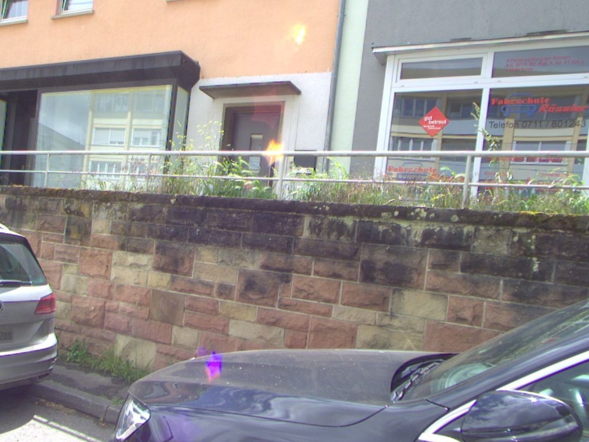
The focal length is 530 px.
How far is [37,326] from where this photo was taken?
13.5 ft

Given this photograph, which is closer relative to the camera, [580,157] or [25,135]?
[580,157]

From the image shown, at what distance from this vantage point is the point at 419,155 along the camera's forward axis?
4.49 meters

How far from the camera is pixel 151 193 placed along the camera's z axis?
569cm

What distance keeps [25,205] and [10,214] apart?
12.3 inches

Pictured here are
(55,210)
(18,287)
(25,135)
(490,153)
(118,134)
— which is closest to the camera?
(18,287)

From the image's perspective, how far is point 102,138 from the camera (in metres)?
10.8

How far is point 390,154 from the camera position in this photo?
15.0 feet

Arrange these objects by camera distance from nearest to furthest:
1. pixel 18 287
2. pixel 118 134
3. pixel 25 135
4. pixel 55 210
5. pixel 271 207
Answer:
1. pixel 18 287
2. pixel 271 207
3. pixel 55 210
4. pixel 118 134
5. pixel 25 135

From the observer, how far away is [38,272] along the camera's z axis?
4339 millimetres

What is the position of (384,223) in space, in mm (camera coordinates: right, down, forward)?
(705, 28, 4439)

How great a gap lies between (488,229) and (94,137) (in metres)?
8.33

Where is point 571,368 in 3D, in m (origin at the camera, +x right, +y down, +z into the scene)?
(0.76, 0.40, 1.57)

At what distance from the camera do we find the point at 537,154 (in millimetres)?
4170

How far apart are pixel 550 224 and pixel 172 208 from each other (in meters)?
3.23

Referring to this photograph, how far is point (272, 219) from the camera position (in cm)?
477

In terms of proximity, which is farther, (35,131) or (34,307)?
(35,131)

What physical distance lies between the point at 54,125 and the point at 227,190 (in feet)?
24.2

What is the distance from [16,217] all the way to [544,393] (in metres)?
5.77

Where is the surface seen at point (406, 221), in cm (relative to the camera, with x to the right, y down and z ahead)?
(86, 1, 438)

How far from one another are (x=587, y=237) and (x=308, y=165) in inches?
218

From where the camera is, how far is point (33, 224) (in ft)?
19.7

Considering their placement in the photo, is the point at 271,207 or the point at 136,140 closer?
the point at 271,207
